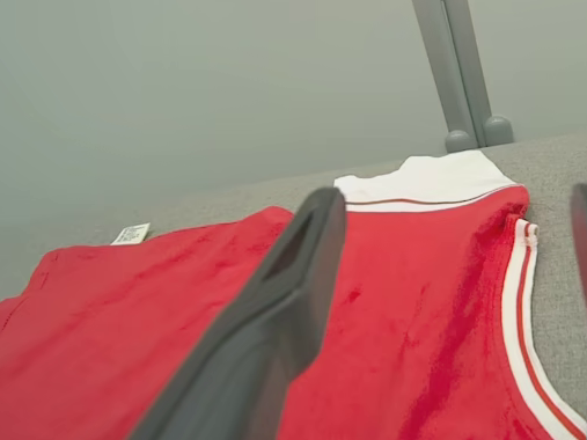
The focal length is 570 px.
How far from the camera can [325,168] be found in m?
0.89

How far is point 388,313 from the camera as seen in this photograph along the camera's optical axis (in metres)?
0.33

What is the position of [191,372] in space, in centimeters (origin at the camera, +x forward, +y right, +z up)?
(7.6, -1.2, -1.8)

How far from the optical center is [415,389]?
0.27 meters

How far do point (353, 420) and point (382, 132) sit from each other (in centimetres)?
58.8

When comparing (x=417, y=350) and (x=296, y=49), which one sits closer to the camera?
(x=417, y=350)

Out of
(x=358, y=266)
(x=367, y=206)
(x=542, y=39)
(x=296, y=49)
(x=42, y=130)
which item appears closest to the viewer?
(x=358, y=266)

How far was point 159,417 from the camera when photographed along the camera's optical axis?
0.07 meters

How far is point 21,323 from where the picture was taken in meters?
0.49

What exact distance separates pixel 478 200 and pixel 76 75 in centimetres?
73.9

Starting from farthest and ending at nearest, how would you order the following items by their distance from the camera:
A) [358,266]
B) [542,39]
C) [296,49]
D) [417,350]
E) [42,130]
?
[42,130] → [296,49] → [542,39] → [358,266] → [417,350]

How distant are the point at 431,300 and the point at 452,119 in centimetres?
52.6

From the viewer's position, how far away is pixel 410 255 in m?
0.36

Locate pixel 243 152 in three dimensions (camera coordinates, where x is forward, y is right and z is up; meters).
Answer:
(0.916, -0.073, 0.105)

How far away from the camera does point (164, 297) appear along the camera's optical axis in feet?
1.44

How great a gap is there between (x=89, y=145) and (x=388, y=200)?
703 millimetres

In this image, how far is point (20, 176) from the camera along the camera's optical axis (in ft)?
3.58

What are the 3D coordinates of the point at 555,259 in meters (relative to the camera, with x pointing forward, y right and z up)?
(0.314, 0.151, -0.025)

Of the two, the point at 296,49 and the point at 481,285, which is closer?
the point at 481,285

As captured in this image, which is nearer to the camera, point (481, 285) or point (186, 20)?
point (481, 285)

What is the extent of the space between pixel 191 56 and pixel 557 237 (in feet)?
2.13

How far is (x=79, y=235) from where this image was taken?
0.61 meters

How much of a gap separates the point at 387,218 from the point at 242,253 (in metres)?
0.11
